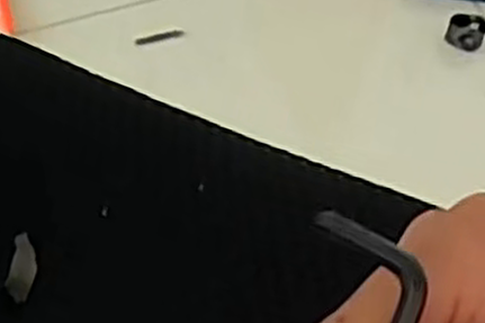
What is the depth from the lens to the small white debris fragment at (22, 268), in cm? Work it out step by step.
Edges: (29, 238), (14, 302)
Physical size across the line of sight ≈ 2.7 cm
Size in pixels = sqrt((29 - 14)^2 + (302 - 238)^2) = 66 px
Focal length ≈ 850 px
Depth = focal length * physical size / size in pixels = 850 * 2.7 / 66 = 34.8 cm
